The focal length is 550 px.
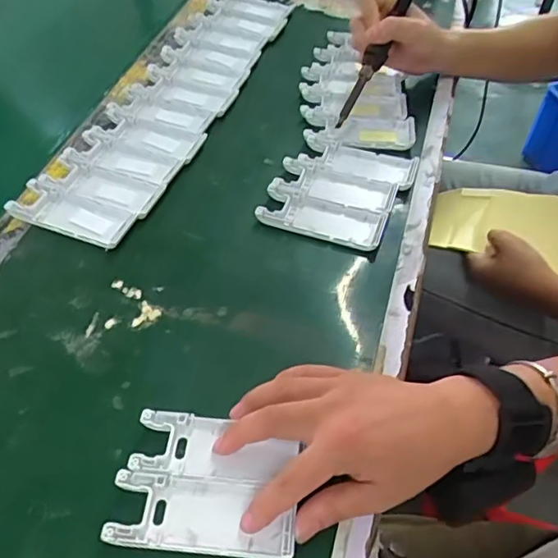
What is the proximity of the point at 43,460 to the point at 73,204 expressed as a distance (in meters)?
0.223

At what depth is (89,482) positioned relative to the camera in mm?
334

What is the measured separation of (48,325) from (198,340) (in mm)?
111

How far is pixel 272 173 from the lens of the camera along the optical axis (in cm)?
51.2

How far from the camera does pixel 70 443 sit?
35.0cm

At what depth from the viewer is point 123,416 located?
0.361 metres

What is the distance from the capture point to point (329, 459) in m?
0.296

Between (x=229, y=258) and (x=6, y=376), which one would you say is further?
(x=229, y=258)

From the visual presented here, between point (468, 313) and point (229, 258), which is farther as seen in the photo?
point (468, 313)

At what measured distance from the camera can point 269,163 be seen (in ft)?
1.716

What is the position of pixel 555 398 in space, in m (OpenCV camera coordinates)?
(0.164, 0.071, 0.329)

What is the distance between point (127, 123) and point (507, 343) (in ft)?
1.576

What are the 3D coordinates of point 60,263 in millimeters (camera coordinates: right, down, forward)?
(-175, -12, 445)

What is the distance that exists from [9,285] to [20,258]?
2.8cm

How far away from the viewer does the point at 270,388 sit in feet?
1.118

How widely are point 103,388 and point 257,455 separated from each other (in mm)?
116

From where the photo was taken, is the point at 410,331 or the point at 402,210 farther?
the point at 402,210

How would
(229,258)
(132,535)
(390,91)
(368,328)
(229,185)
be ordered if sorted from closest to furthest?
(132,535) < (368,328) < (229,258) < (229,185) < (390,91)

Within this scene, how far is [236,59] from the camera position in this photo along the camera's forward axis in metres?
0.640

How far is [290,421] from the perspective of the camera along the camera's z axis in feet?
1.036

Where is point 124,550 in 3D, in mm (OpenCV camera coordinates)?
(-85, 150, 306)

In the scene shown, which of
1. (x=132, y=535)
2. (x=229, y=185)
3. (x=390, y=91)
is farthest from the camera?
(x=390, y=91)

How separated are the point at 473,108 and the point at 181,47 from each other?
113.0 cm
